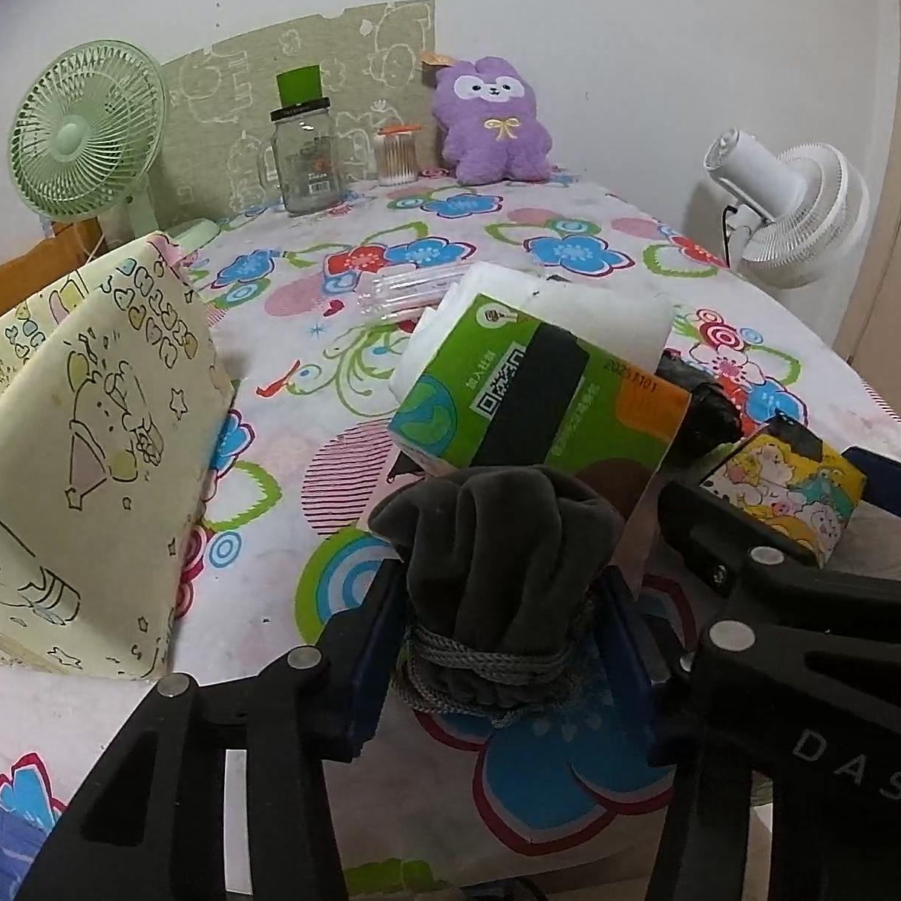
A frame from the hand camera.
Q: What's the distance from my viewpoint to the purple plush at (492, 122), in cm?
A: 44.3cm
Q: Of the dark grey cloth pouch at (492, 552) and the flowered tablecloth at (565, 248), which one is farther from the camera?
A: The flowered tablecloth
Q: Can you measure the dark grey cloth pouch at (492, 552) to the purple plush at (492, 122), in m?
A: 0.547m
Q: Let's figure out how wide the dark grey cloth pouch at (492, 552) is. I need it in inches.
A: 1.8in
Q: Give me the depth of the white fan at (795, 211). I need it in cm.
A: 52.1cm
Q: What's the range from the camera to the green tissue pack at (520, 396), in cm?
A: 12.4cm
